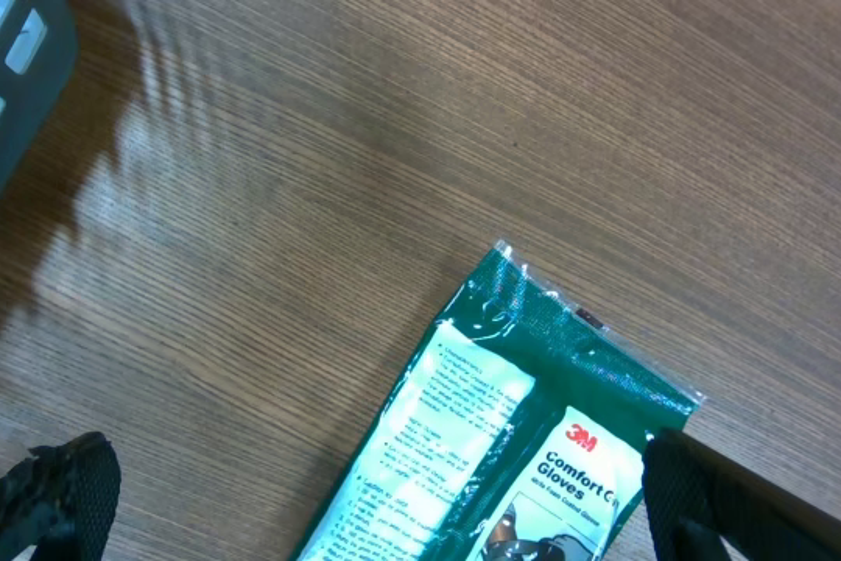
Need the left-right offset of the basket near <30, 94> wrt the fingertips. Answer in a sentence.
It's 13.4 centimeters to the left.

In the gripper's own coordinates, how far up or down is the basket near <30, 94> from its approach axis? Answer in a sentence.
Move the gripper 5.3 centimeters up.

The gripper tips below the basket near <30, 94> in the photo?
Yes.

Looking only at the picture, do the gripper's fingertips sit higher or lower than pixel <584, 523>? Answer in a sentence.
In the picture, the gripper's fingertips appear higher than pixel <584, 523>.

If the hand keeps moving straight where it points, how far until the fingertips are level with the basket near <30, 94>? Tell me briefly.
About 13.2 centimeters.

